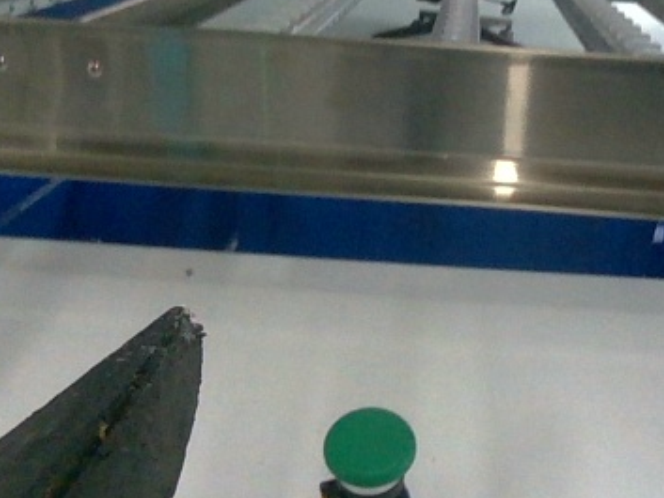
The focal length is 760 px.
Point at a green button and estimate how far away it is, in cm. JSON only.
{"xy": [369, 440], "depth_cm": 31.2}
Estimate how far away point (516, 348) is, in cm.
47.7
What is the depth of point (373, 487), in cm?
30.0
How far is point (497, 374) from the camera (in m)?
0.456
